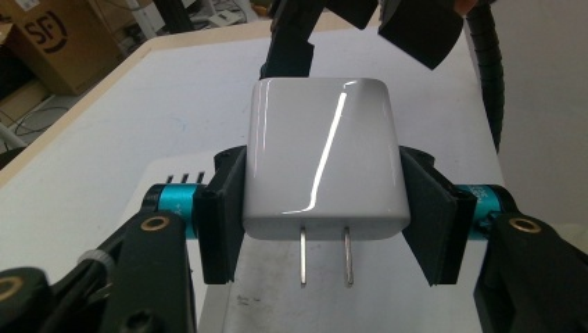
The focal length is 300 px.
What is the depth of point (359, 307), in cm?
17.6
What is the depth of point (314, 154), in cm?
7.9
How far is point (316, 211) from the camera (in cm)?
7.2
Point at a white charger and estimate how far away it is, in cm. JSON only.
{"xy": [325, 190], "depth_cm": 7.5}
